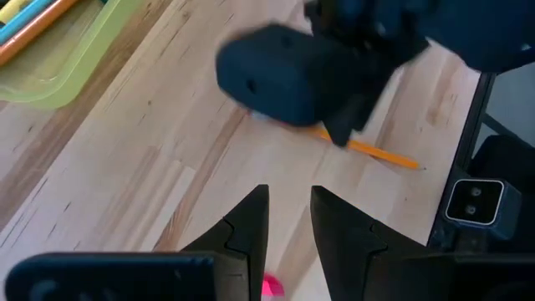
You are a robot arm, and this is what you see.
**Question:** Quick sanity check: is the orange pencil seen at 43,23 closer than 10 cm to the end effector tips?
**Answer:** Nope.

**Question:** Is the separation between the yellow-green supply box seen at 45,75 and the tool tip below 27 cm?
**Answer:** Yep.

